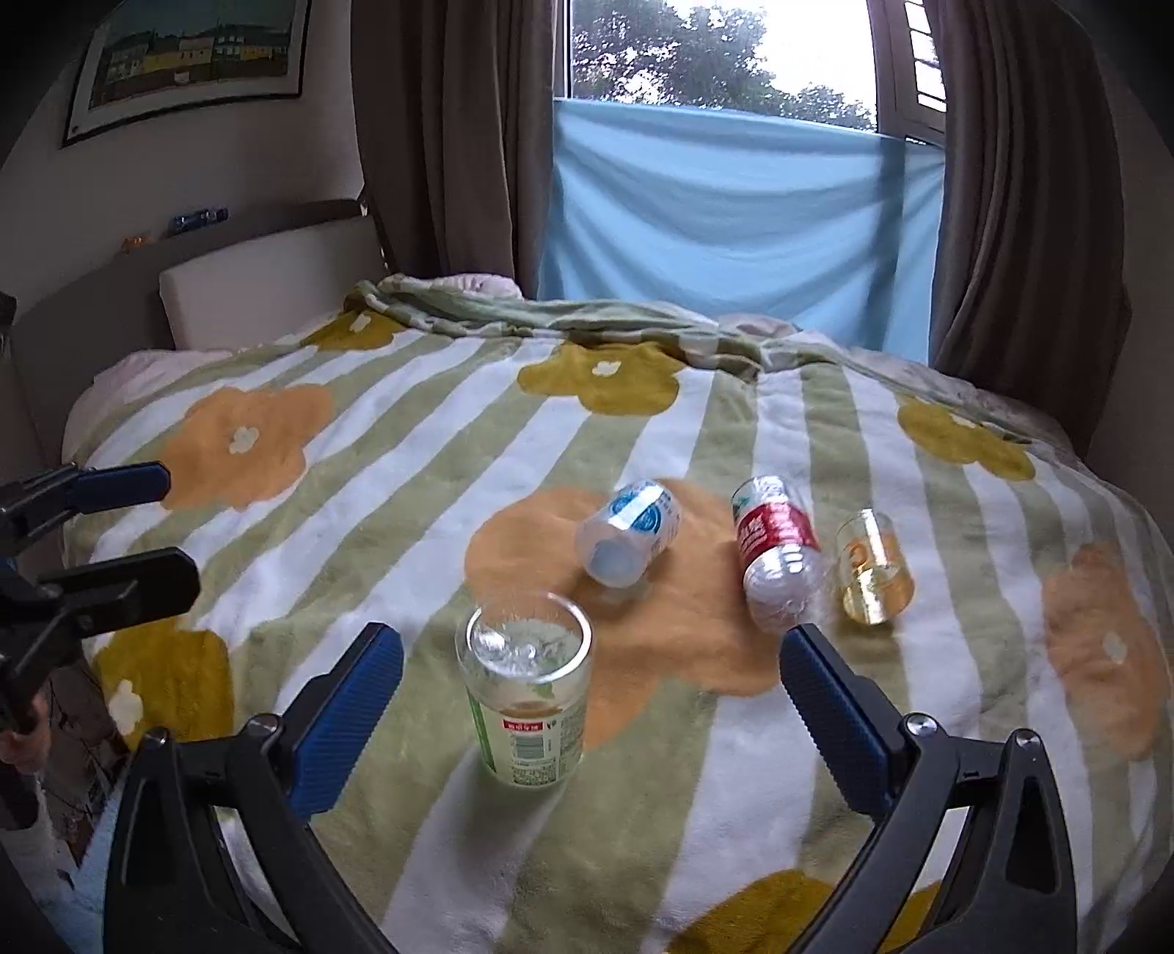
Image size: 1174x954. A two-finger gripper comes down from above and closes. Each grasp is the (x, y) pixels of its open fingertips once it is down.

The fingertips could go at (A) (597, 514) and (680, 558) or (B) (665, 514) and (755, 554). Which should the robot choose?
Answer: A

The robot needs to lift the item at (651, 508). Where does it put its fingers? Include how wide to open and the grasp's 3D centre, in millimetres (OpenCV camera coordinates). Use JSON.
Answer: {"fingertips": [[572, 530], [655, 580]], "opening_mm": 82, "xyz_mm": [19, 39, 339]}

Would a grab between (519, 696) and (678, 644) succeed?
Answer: No

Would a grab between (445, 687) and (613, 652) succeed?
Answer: Yes

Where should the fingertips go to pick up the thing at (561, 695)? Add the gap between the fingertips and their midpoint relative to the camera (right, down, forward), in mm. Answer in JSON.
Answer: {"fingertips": [[445, 691], [615, 657]], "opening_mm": 85, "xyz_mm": [-27, 84, 206]}

